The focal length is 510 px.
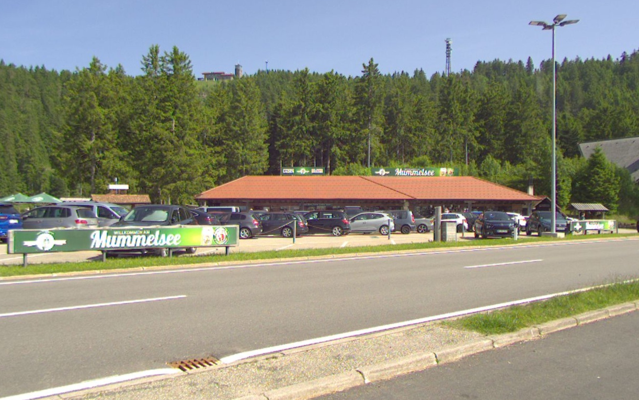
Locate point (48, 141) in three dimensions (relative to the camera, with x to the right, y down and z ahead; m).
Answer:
(-32.10, -6.63, 58.80)

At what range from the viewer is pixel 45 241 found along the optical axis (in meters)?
11.3

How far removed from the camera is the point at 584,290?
8.56 meters

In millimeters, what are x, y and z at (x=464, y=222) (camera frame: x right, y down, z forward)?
(10780, 1655, 39524)

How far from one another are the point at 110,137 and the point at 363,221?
142 ft

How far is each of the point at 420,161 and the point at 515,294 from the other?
7061cm

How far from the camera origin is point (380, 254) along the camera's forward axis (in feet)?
50.9

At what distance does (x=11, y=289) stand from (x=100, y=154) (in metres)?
57.0

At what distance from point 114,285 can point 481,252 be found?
11667 millimetres

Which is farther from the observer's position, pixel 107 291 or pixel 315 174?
pixel 315 174

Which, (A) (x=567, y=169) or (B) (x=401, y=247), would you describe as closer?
(B) (x=401, y=247)

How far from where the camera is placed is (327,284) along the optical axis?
9246 millimetres

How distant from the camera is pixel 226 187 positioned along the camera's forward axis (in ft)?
202

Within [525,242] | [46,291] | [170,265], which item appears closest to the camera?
[46,291]

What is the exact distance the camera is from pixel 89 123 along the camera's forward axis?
5890 centimetres

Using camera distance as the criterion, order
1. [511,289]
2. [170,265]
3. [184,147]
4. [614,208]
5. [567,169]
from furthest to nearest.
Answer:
[567,169] > [614,208] > [184,147] > [170,265] > [511,289]

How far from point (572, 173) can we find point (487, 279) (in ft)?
231

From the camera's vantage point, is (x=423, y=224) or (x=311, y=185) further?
(x=311, y=185)

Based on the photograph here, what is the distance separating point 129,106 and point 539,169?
55658mm

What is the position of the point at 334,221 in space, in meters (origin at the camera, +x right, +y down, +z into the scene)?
(0.87, 1.27, 31.24)

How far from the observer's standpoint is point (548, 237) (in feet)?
81.8

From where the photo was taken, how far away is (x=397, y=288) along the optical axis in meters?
9.17

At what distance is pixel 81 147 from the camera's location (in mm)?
57254
